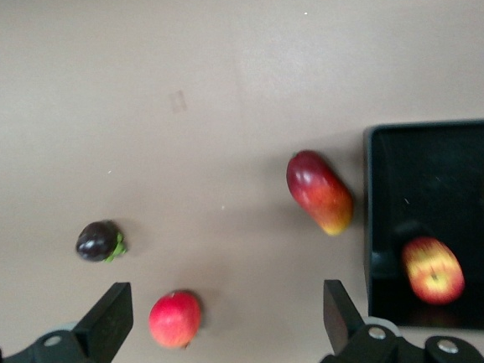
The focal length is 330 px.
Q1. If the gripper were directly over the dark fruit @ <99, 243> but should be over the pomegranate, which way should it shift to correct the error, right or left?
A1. right

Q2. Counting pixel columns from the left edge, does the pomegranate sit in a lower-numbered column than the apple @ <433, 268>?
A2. yes

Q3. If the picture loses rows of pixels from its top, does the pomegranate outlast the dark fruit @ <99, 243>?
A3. yes

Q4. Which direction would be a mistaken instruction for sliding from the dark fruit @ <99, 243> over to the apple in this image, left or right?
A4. left

